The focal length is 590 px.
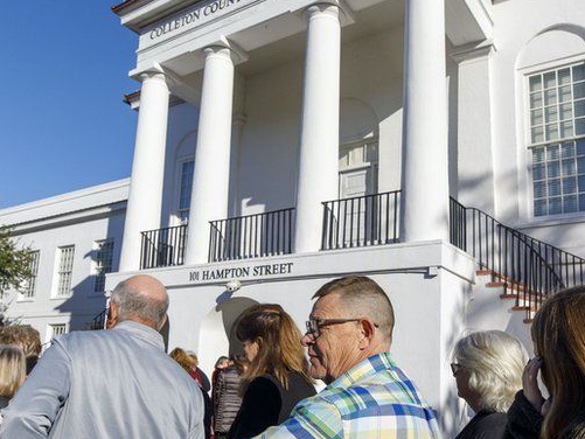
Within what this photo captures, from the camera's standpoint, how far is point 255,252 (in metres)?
13.7

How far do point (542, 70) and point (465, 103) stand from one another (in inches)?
63.2

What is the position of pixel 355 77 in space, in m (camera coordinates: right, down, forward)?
(1.56, -3.52, 14.91)

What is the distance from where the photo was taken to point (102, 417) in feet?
7.34

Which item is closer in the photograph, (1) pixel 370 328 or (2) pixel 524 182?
(1) pixel 370 328

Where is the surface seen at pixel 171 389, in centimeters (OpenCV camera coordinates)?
(-51, 71, 242)

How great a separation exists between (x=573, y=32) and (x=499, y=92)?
5.84ft

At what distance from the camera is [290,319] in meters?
3.65

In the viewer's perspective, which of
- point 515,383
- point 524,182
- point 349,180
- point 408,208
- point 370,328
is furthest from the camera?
point 349,180

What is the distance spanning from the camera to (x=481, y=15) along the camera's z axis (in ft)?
41.0

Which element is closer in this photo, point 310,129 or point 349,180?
point 310,129

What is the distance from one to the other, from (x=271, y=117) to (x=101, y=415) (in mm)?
14598

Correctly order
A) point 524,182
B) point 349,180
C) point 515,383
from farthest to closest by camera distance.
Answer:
1. point 349,180
2. point 524,182
3. point 515,383

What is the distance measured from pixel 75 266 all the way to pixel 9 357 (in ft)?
64.9

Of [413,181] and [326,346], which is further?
[413,181]

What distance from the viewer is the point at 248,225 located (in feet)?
47.6

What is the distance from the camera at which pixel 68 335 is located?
7.59 ft

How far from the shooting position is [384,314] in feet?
6.84

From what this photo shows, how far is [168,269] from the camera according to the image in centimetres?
1276

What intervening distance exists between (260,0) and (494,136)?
5768 millimetres

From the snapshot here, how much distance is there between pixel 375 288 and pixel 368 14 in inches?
509

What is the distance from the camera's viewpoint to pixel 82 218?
21975mm

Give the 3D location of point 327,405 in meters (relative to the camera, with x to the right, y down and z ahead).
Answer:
(0.10, 0.55, 1.72)
